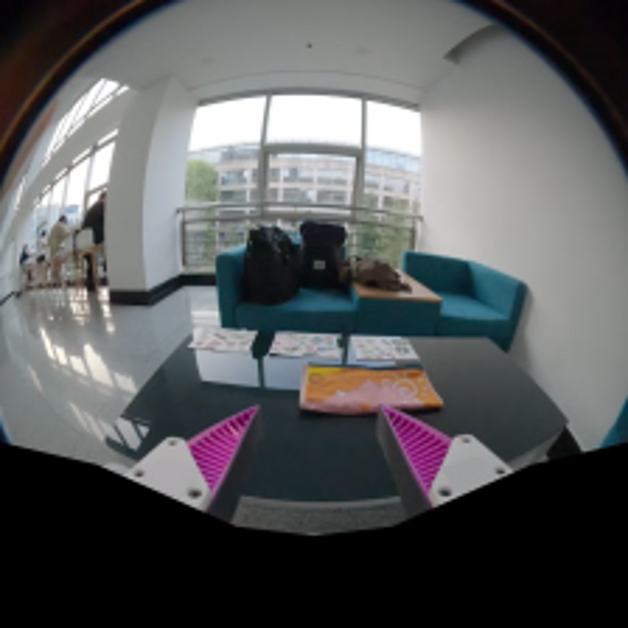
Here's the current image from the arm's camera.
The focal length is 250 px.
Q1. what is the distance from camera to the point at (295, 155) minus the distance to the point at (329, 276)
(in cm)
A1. Around 126 cm

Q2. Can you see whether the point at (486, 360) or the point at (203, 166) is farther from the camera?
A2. The point at (203, 166)

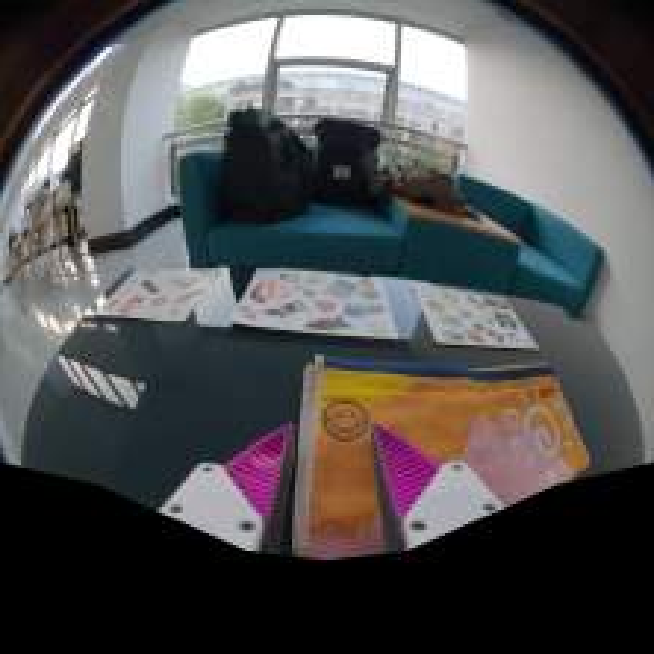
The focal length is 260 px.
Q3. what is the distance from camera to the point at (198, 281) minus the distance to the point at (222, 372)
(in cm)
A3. Around 14 cm

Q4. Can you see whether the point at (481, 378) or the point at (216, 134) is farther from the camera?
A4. The point at (216, 134)

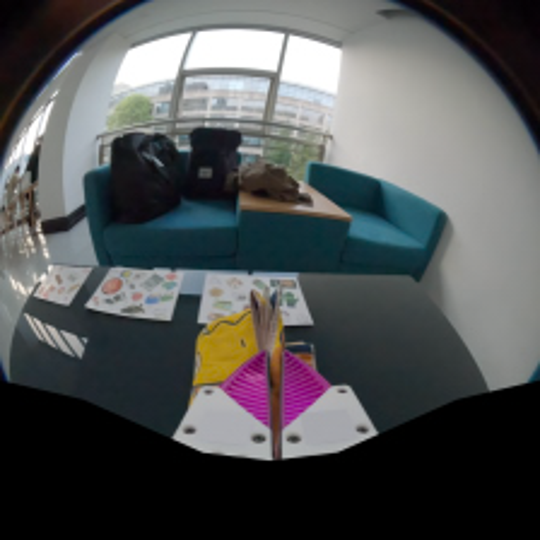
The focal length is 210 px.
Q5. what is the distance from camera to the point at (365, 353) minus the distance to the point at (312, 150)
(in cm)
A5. Around -214 cm

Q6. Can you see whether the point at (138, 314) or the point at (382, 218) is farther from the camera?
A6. The point at (382, 218)

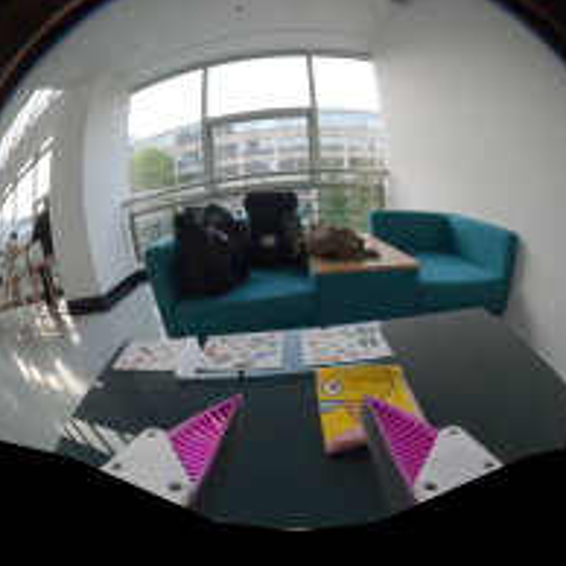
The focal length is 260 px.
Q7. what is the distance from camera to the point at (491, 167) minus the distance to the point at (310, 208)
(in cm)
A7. Around -197 cm

